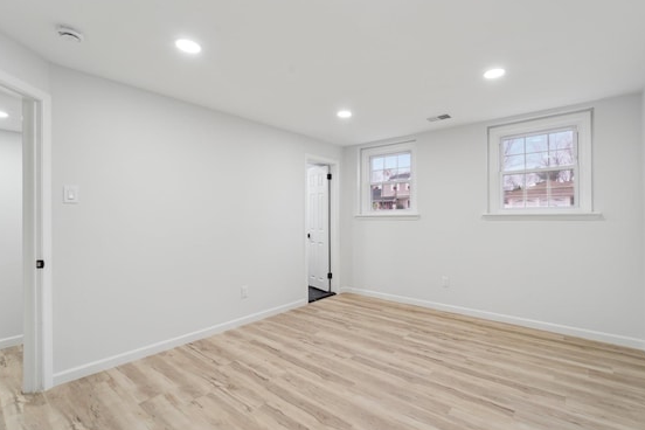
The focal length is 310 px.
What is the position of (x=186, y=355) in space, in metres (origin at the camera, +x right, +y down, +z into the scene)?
(-1.25, 1.31, 2.96)

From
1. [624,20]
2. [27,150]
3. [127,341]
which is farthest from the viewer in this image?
[127,341]

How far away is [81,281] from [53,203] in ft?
2.09

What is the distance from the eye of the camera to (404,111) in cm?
346

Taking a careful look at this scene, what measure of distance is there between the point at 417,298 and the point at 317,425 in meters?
2.83

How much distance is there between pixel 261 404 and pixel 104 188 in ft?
7.11

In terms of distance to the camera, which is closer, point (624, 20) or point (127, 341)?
point (624, 20)

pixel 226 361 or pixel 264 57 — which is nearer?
pixel 264 57

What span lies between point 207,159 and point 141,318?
5.52ft

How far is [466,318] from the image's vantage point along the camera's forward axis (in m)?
3.77

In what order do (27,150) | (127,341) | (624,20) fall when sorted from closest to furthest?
(624,20) < (27,150) < (127,341)

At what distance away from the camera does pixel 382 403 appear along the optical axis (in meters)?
2.09

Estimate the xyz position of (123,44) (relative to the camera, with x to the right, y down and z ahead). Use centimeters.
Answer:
(-135, -117, 220)

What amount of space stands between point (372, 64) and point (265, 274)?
278 cm

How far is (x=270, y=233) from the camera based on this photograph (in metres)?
4.11

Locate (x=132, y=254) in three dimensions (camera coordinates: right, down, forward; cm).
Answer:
(-170, 35, 290)

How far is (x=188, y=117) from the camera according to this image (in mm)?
3285

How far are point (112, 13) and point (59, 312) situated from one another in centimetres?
216

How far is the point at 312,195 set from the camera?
5.42m

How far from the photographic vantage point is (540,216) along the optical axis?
3.29m

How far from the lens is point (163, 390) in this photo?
236 centimetres

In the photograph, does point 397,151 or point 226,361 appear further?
point 397,151

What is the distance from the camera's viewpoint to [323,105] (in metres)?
3.30
